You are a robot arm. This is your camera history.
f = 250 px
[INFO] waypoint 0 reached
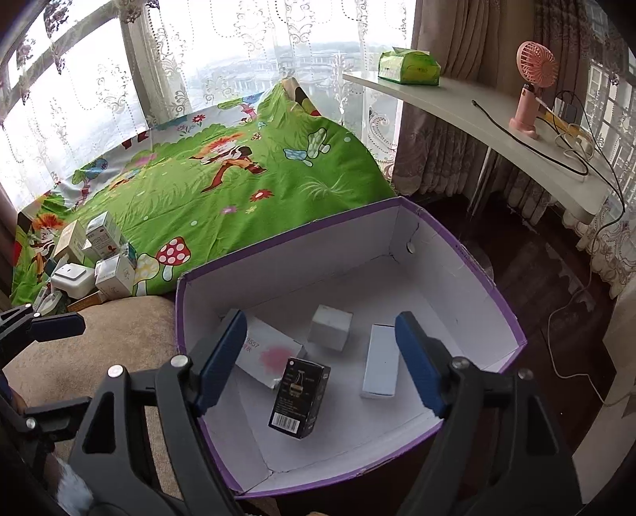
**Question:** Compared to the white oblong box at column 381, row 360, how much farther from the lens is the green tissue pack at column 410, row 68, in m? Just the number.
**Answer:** 0.178

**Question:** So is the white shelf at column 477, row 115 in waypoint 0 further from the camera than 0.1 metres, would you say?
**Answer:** yep

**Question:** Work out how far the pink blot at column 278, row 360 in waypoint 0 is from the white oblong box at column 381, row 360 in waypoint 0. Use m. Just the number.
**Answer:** 0.115

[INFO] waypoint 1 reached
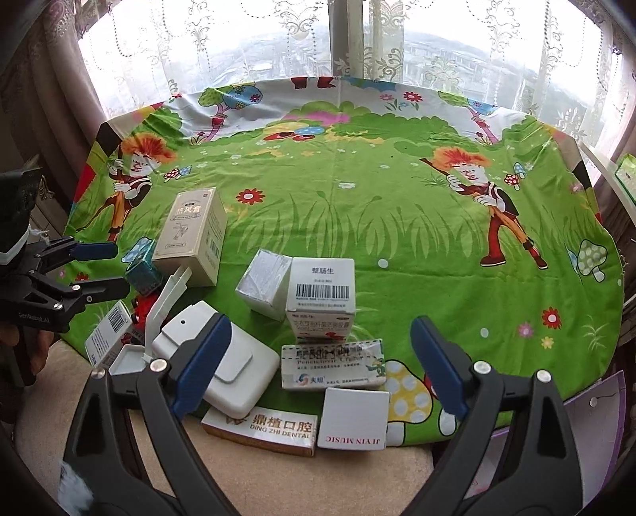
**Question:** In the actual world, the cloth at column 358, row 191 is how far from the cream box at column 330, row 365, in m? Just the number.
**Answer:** 0.215

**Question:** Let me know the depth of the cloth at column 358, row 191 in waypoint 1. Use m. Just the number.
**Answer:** 0.301

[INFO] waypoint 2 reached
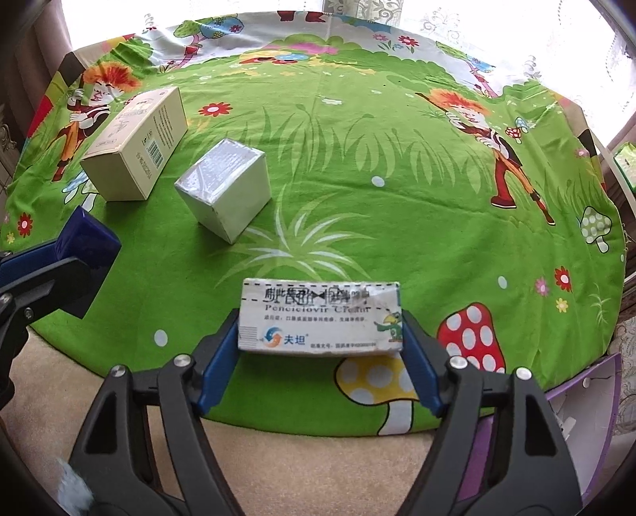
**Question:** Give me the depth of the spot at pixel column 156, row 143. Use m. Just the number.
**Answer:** 0.147

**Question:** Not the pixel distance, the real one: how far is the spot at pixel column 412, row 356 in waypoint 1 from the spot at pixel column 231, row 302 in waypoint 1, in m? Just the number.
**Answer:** 0.168

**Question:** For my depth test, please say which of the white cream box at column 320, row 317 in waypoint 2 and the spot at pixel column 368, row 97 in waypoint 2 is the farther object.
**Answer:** spot at pixel column 368, row 97 in waypoint 2

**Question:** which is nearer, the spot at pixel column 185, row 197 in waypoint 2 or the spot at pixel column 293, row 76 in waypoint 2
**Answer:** spot at pixel column 185, row 197 in waypoint 2

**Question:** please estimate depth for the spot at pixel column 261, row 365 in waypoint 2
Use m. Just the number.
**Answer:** 0.111

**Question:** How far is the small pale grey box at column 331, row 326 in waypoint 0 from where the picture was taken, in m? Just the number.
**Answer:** 0.272

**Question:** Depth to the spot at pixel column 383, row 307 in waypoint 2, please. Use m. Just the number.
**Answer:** 0.104

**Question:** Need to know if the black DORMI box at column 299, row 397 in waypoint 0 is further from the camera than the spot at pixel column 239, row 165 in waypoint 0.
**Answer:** nope

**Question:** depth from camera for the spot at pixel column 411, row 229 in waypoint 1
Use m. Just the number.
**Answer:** 0.259

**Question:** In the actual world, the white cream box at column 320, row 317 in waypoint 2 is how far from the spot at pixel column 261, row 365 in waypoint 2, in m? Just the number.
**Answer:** 0.044

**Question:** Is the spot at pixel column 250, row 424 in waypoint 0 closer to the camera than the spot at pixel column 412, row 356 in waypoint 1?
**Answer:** nope

